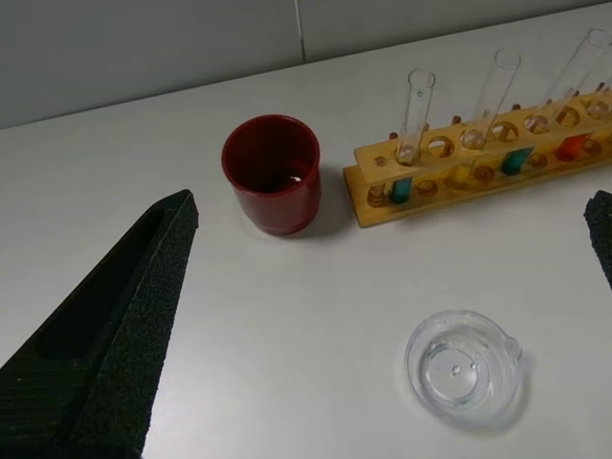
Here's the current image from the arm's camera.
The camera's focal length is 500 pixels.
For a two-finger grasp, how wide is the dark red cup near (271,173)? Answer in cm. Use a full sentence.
The dark red cup near (271,173) is approximately 8.2 centimetres in width.
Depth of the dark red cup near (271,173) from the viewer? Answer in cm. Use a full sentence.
Seen from the camera, the dark red cup near (271,173) lies at a depth of 49.6 centimetres.
